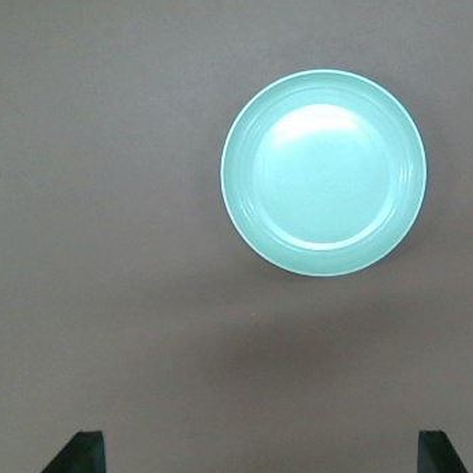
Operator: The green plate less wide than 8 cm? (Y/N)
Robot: N.
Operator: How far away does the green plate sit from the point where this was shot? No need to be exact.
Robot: 52 cm.
